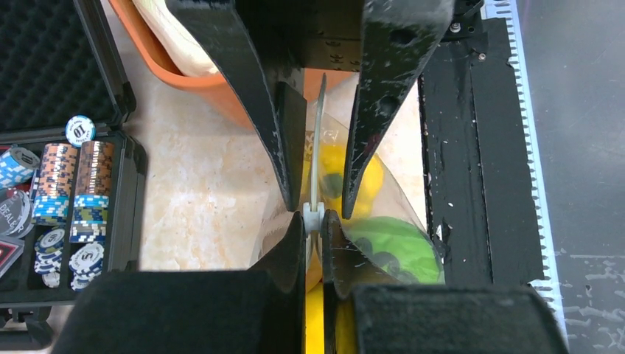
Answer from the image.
Prompt: distance camera the surface at <262, 188>
Response: Approximately 41.4 centimetres

Prompt: distance camera the surface at <576, 176>
Response: Approximately 36.0 centimetres

Prompt: distance camera the surface at <497, 199>
Response: Approximately 36.5 centimetres

